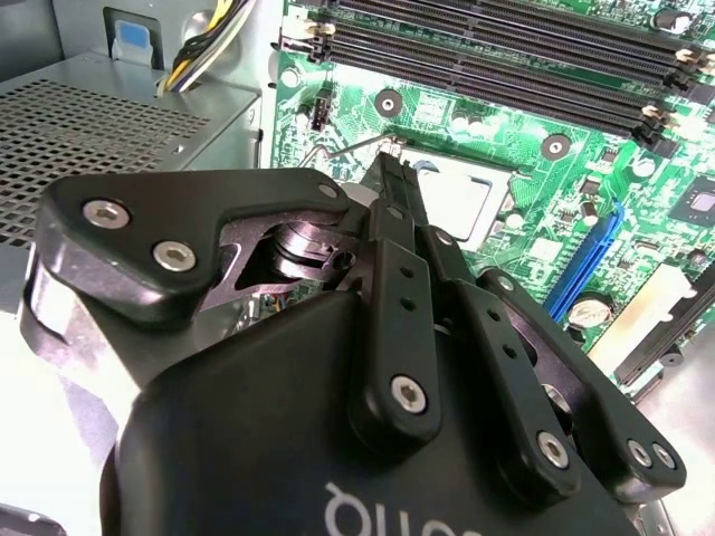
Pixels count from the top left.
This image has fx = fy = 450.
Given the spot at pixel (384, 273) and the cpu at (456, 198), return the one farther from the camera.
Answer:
cpu at (456, 198)
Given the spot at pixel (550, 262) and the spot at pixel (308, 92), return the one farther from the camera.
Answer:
spot at pixel (550, 262)
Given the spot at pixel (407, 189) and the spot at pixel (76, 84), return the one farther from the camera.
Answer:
spot at pixel (76, 84)
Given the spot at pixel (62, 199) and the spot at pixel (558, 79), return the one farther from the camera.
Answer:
spot at pixel (558, 79)
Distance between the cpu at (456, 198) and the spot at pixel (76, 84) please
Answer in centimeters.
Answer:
16.9
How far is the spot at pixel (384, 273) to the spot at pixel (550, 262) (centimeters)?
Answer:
16.4
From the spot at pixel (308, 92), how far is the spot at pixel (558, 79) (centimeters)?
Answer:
10.2
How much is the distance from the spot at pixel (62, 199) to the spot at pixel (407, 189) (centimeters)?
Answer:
10.7
